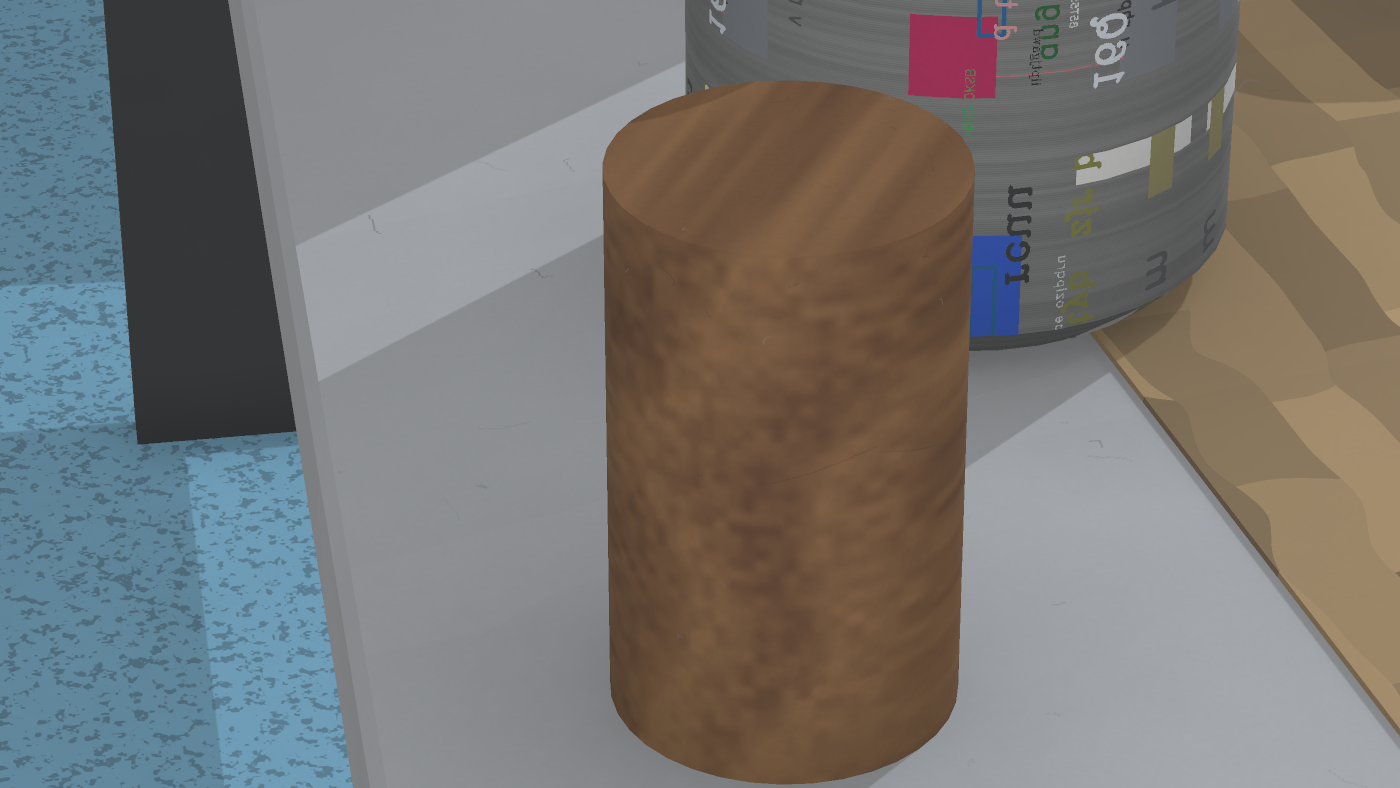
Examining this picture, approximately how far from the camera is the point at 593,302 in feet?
2.280

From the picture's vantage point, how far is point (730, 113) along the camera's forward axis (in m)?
0.580

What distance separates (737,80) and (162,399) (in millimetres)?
1372

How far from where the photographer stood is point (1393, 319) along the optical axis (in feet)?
2.256

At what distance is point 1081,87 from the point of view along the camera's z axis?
65.4 cm

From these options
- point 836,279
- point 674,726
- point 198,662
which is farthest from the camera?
point 198,662

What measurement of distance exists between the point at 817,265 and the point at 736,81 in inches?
4.90

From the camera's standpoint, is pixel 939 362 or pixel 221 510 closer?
pixel 939 362

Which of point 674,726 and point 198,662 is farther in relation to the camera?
point 198,662

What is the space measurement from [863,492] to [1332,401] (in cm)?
12.3

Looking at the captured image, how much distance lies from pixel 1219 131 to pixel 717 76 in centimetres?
7.5

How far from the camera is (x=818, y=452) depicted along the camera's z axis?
1.848 feet

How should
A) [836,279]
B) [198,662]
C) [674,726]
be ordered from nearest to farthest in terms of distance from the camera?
[836,279]
[674,726]
[198,662]

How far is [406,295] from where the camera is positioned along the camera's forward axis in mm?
697

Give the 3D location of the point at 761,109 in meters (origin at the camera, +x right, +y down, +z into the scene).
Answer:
(0.008, -0.036, 0.581)

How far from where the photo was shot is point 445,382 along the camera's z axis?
67.5 cm

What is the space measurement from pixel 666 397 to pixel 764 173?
30 millimetres

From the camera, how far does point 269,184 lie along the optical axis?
0.737 meters

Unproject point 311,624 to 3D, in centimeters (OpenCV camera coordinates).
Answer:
(-16.1, 9.5, 190.8)

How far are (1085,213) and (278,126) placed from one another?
0.148 m

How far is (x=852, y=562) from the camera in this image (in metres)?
0.573

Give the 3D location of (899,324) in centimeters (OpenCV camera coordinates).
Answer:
(2.4, -0.8, 55.9)
